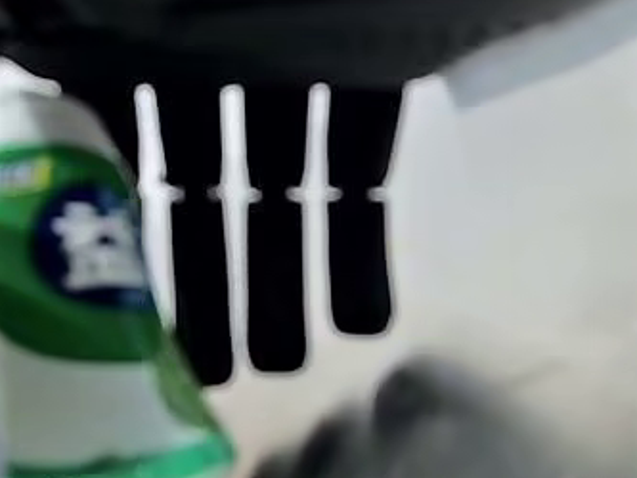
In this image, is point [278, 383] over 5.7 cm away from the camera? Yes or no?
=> Yes.
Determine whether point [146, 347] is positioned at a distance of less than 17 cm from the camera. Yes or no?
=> Yes.
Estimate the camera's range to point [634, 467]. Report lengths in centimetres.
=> 9.8 cm.
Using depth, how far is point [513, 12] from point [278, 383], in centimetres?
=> ~10.0 cm
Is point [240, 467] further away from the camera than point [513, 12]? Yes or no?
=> Yes.
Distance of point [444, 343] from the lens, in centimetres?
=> Roughly 16.0 cm.
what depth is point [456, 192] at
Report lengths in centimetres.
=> About 18.5 cm.
